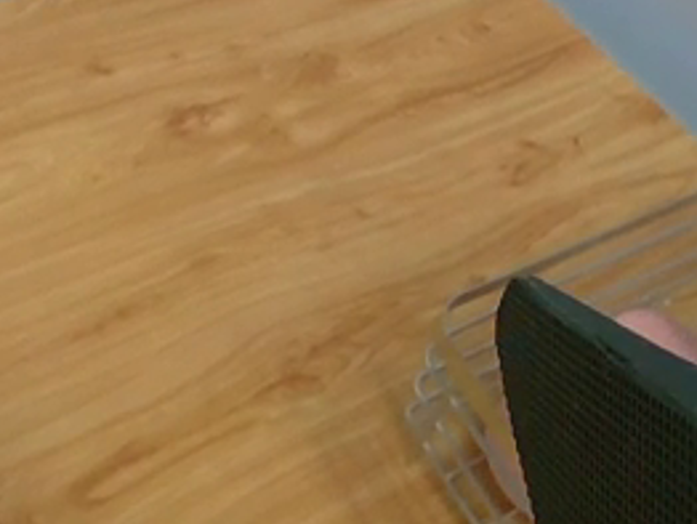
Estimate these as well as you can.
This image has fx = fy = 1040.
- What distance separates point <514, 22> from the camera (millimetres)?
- Estimated at 845 millimetres.
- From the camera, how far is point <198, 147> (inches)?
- That's 25.9 inches.
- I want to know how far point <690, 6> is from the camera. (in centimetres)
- About 85.2 centimetres from the camera.
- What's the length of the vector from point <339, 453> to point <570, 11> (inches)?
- About 21.1 inches.
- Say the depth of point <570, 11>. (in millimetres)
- The camera is 937 millimetres from point <570, 11>.
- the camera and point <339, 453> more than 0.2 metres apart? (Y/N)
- Y
